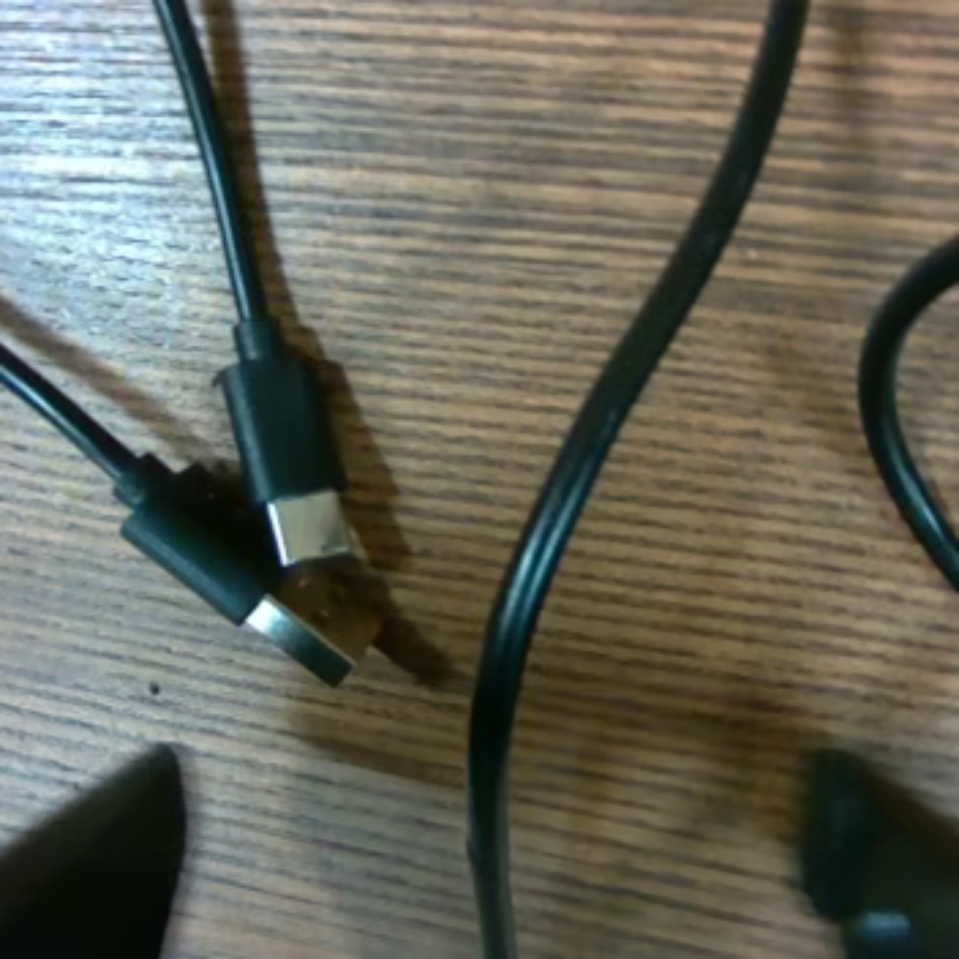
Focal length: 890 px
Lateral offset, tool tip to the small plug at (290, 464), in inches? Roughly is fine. left 1 inch
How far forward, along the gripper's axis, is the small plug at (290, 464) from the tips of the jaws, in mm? approximately 16 millimetres
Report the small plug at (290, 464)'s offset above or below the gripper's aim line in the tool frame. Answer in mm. up 31 millimetres
